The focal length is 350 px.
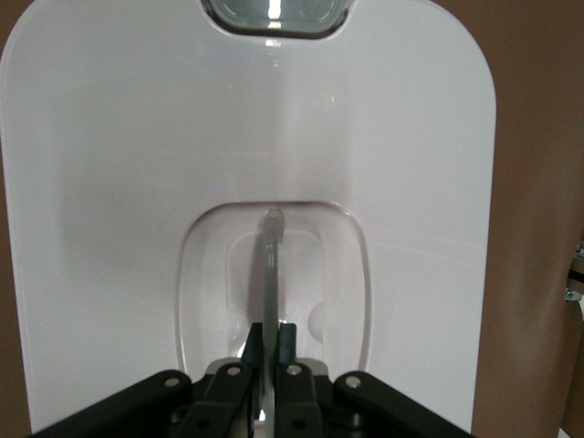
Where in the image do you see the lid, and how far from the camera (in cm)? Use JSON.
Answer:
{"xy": [138, 182], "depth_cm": 16.5}

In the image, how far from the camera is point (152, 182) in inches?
6.52

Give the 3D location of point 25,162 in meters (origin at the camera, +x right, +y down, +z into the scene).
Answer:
(-0.120, -0.027, 0.155)

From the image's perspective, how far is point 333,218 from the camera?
17.9 cm

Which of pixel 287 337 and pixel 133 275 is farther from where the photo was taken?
pixel 133 275

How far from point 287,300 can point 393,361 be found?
68mm

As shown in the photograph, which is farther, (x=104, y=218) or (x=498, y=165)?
(x=498, y=165)

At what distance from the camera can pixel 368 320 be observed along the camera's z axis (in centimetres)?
18.8

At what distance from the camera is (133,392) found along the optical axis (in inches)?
4.14

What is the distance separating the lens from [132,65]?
155 mm

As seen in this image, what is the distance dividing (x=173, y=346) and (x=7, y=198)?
0.10 meters

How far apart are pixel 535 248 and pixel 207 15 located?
17.68 inches

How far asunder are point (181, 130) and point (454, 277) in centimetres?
15.7

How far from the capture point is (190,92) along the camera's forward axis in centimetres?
15.9

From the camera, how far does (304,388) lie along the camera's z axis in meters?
0.11

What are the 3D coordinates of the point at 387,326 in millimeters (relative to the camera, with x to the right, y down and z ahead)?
(49, 55, 188)

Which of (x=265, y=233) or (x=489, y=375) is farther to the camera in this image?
(x=489, y=375)

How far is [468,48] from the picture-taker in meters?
0.17
